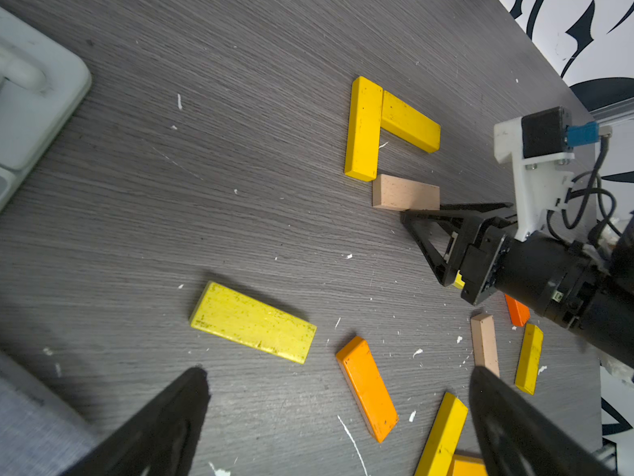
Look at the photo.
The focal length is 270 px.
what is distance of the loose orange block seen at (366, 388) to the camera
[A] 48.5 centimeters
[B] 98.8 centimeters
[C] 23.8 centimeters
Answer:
C
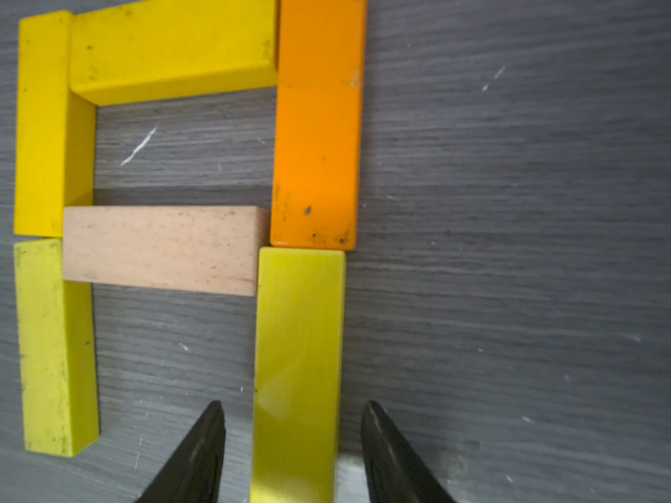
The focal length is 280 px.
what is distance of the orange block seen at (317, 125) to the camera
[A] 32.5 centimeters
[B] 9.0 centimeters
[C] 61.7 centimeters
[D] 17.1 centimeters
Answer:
B
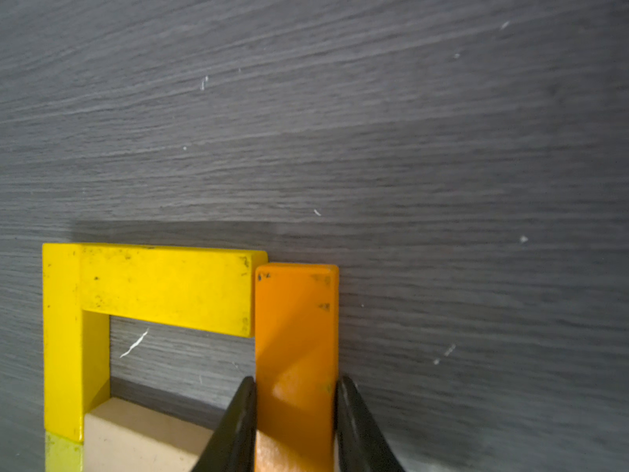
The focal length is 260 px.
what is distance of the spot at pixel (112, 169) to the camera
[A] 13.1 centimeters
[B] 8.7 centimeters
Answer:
A
